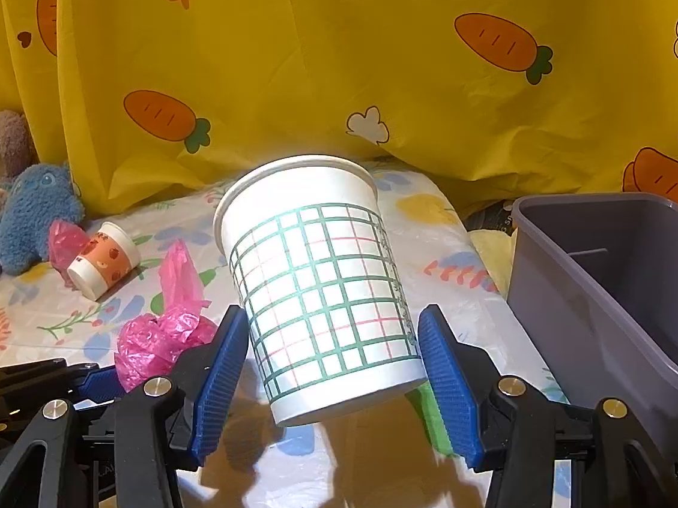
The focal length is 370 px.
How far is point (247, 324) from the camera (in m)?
0.113
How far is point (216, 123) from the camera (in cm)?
57.7
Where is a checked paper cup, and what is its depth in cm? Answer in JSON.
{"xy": [323, 283], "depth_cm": 10.5}
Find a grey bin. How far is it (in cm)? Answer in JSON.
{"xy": [635, 301], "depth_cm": 31.9}
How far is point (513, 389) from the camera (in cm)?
7.2
